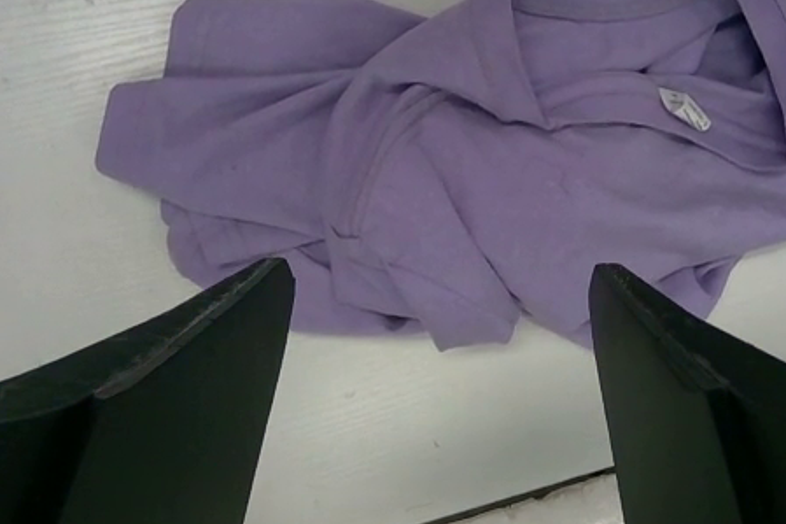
end effector approach offset of the purple t-shirt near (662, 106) (centimeters) = 19.1
the purple t-shirt lateral position vs fingertips (centimeters; count right as positive) = 11.3
